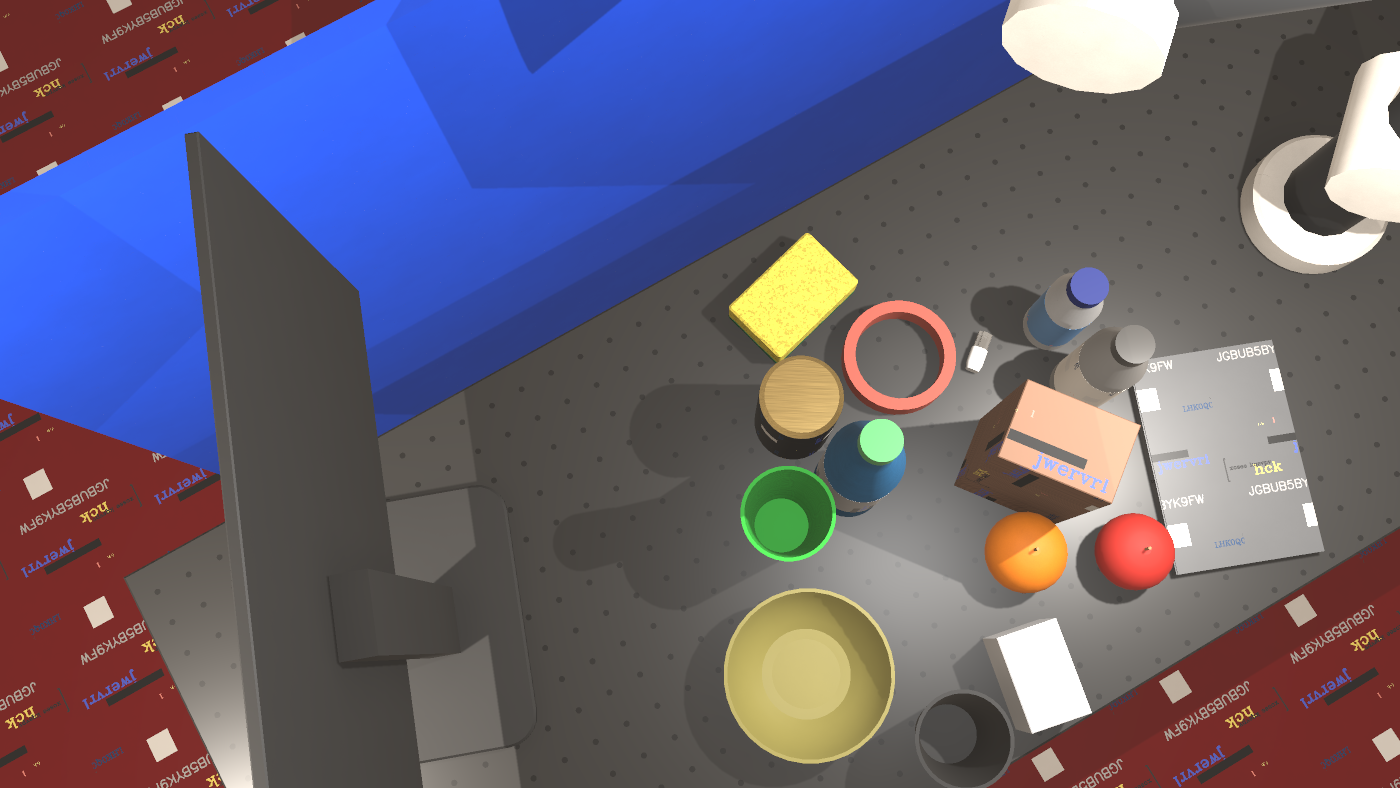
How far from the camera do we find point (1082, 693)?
1.018m

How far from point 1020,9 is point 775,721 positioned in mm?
611

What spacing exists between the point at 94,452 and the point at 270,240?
126.8 centimetres

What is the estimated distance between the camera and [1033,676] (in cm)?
102.1

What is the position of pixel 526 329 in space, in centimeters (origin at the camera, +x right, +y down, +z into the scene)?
(-22.8, -8.5, 169.4)

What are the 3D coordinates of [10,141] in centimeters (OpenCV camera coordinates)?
(-107.3, -39.3, 201.0)

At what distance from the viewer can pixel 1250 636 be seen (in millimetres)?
1847

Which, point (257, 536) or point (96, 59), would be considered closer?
point (257, 536)

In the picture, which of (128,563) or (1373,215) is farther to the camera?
(128,563)

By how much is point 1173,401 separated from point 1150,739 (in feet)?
2.921

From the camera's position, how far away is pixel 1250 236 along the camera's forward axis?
3.744ft

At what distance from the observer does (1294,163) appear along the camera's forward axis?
1123 mm

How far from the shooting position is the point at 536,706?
1.074 metres

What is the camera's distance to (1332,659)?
6.037ft

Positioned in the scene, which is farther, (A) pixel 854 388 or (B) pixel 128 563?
(B) pixel 128 563

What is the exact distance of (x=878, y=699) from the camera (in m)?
1.048

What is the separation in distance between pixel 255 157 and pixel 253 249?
19.5cm

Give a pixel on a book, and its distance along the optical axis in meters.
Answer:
(1224,458), 1.098 meters

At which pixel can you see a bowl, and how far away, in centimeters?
[809,675], 107.5 centimeters
